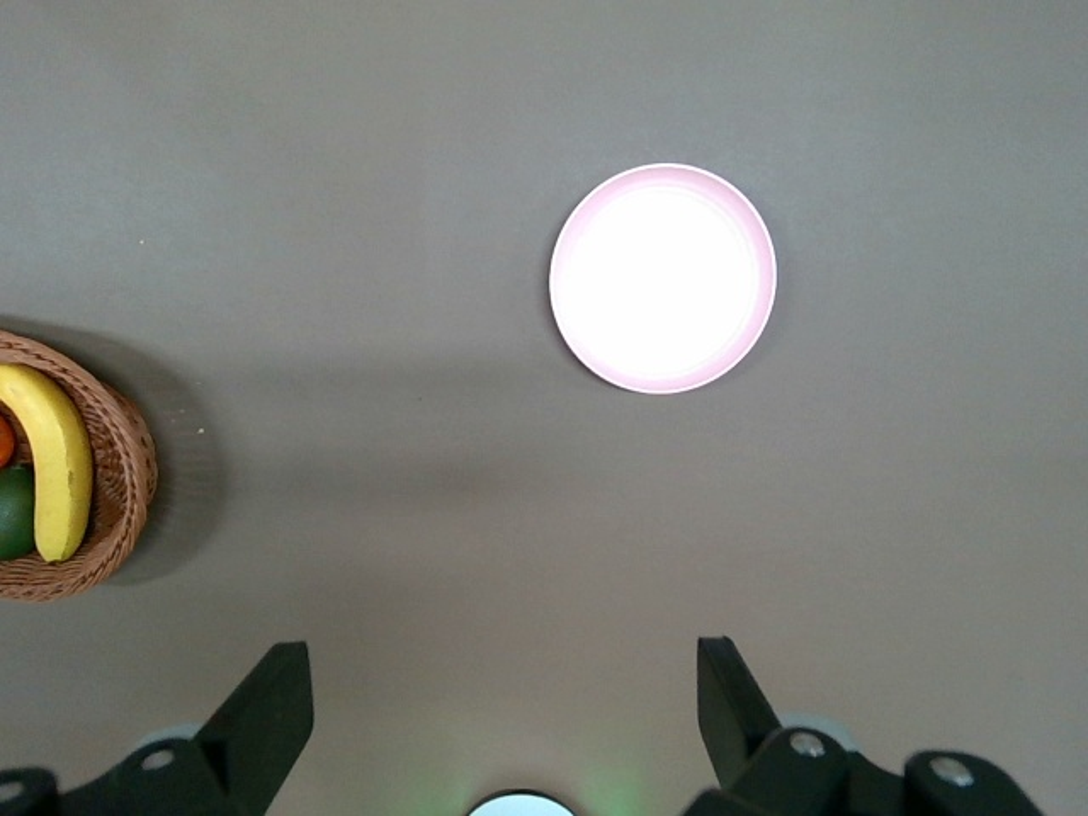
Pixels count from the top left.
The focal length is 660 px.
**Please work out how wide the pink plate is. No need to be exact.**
8 in

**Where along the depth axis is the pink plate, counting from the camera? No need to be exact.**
23 in

